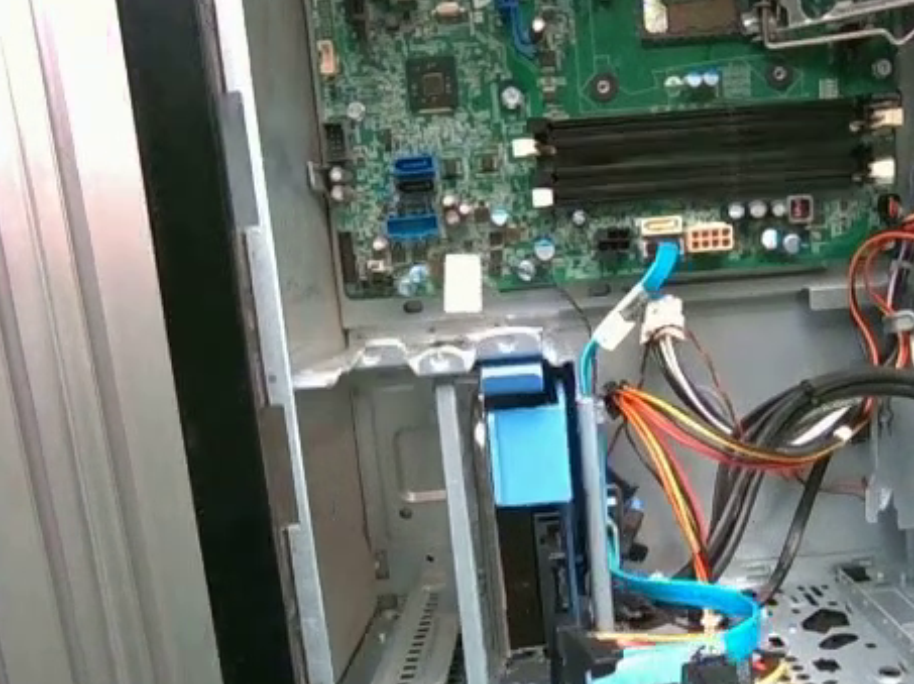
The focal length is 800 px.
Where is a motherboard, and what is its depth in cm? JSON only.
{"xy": [555, 89], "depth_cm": 34.4}
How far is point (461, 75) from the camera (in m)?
0.34
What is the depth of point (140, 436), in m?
0.38
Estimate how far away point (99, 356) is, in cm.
37.5
